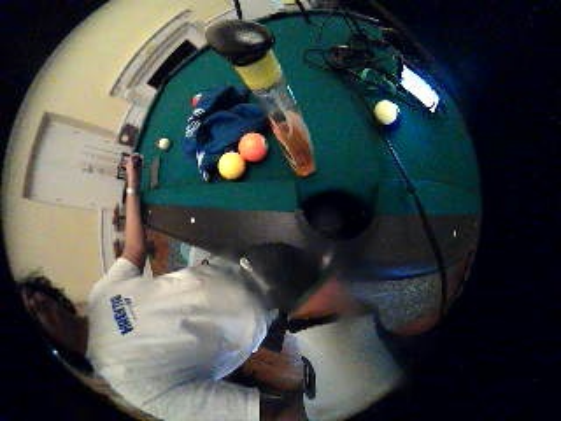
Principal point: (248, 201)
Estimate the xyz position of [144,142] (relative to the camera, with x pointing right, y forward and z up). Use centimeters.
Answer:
(-72.1, 74.3, 40.5)

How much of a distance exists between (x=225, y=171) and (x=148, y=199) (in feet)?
1.386

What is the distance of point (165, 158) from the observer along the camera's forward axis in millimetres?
515

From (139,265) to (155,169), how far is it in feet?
1.391

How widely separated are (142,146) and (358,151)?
1.129 m

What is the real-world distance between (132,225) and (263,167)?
564 millimetres

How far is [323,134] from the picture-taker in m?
0.238

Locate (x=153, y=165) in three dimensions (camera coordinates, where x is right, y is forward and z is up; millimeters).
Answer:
(-455, 551, 170)

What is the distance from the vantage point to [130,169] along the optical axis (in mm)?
445

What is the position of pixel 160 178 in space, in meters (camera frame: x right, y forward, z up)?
(-0.380, 0.515, 0.100)

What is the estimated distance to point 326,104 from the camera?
236 mm

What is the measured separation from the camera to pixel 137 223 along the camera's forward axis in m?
0.460

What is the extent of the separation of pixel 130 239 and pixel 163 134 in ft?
1.721

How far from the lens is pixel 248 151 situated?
25.6cm

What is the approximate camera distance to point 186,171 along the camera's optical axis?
419mm

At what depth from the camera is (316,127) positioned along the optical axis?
24.6cm

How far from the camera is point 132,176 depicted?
1.481 ft
